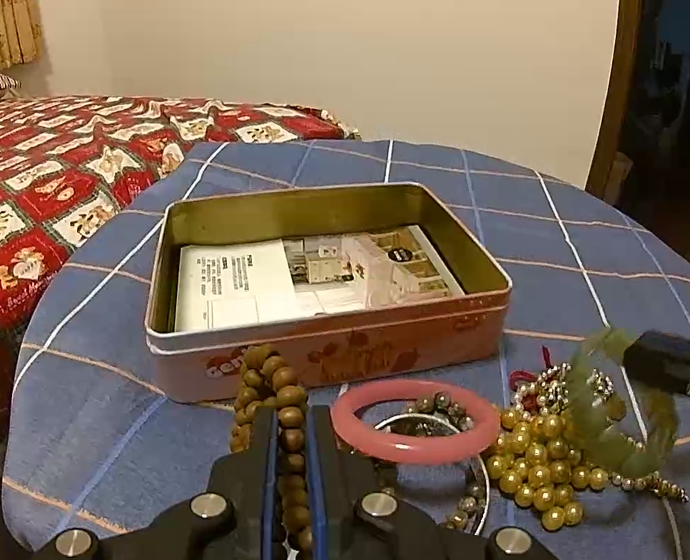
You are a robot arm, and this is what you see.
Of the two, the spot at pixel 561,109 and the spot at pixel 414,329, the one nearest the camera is the spot at pixel 414,329.
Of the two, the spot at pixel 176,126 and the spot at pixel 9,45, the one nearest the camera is the spot at pixel 176,126.
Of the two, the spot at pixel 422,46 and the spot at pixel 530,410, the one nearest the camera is the spot at pixel 530,410.
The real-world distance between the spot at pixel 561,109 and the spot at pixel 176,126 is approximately 3.9 feet.
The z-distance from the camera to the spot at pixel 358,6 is 4.4 feet.
